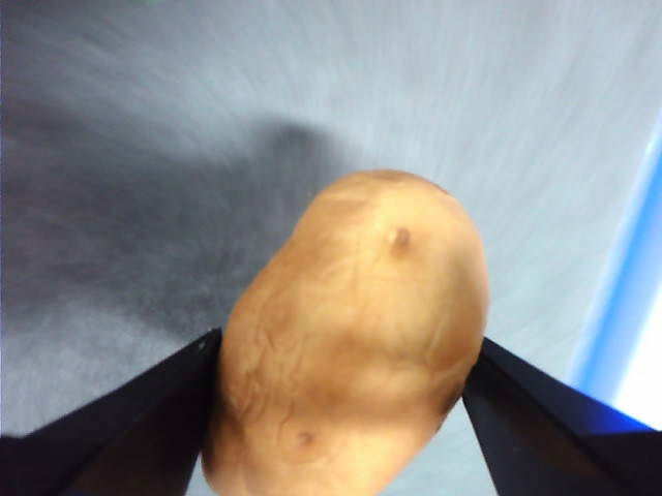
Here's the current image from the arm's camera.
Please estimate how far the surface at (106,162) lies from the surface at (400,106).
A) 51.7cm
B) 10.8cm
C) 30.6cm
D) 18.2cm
B
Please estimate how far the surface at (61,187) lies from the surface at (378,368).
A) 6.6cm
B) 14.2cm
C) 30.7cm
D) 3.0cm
B
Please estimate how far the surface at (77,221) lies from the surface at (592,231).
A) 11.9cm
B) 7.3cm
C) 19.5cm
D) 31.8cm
C
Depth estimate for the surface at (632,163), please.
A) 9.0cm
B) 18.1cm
B
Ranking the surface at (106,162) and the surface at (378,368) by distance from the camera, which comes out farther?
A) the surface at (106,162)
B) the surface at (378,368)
A
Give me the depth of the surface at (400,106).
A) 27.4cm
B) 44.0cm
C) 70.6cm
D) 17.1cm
D
